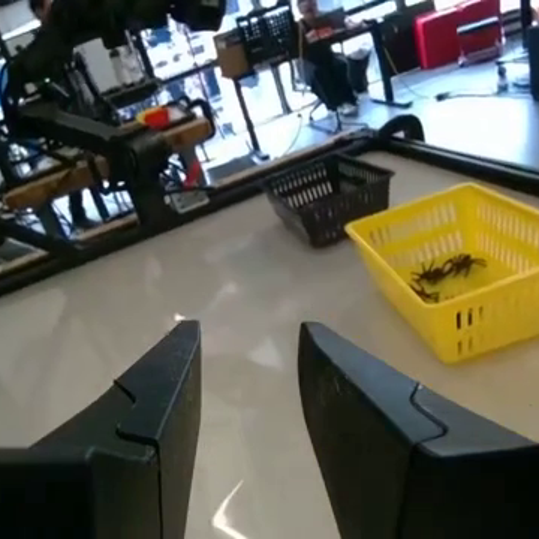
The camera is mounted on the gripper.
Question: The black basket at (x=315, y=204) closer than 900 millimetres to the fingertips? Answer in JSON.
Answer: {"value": true}

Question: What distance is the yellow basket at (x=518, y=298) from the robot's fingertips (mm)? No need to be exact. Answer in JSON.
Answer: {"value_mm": 247}

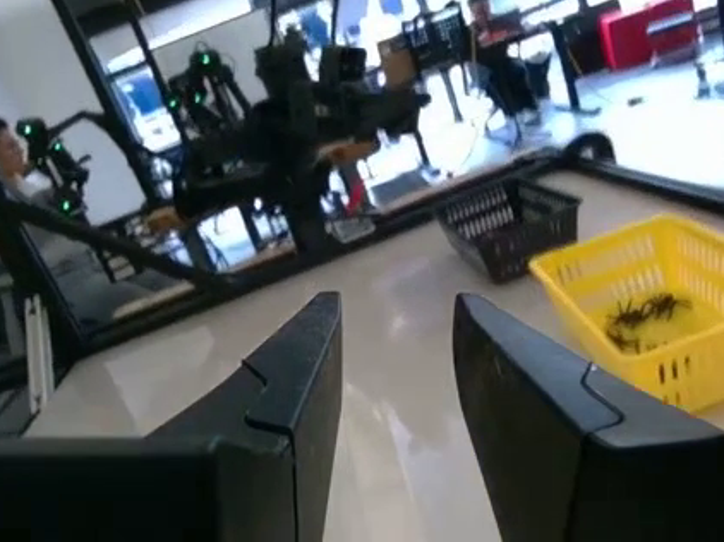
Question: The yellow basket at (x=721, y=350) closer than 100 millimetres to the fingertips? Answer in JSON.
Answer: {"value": false}

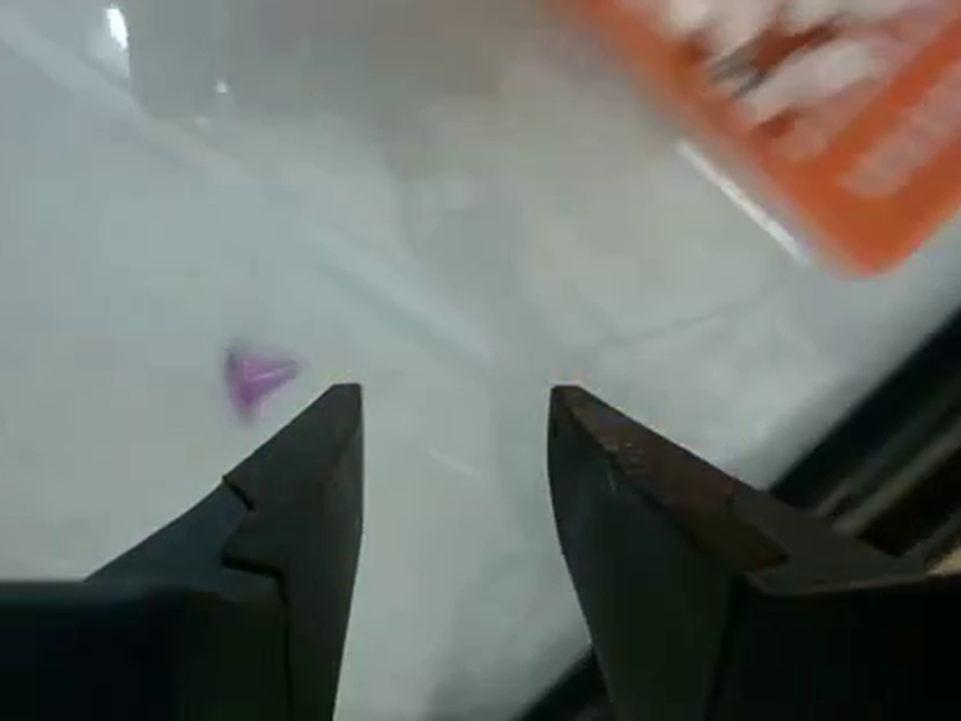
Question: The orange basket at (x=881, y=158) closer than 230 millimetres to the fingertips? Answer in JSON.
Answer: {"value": true}

